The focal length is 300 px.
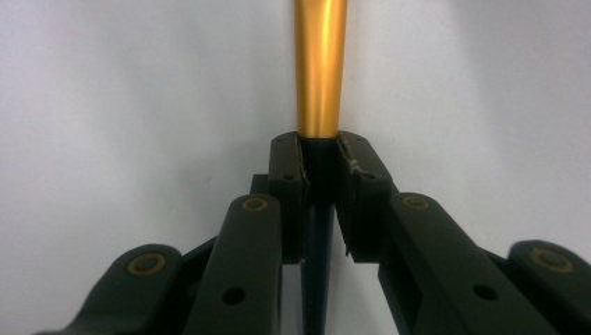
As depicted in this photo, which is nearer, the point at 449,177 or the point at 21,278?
the point at 449,177

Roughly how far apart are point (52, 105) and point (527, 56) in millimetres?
165

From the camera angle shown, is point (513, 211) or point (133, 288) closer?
point (133, 288)

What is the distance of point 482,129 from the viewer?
104mm

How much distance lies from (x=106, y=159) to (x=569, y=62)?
0.164 metres

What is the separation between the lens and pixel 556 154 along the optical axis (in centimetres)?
10.4

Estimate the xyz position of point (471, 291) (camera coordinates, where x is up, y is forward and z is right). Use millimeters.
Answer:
(-20, 48, 28)

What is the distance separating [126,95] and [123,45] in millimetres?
17

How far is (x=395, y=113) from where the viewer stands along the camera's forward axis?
10.4 centimetres

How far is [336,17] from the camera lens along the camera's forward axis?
0.080 m

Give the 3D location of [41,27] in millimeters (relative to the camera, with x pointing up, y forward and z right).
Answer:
(48, 104, -87)

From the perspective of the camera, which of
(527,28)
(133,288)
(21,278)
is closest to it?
(133,288)

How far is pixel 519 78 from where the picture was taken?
0.325 ft

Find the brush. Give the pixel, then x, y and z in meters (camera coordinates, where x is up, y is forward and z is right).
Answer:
(318,77), at (0.025, 0.084, 0.006)

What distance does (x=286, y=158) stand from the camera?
0.275 feet

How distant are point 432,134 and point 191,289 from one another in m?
0.089

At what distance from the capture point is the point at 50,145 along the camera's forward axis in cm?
11.4

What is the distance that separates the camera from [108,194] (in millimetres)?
118
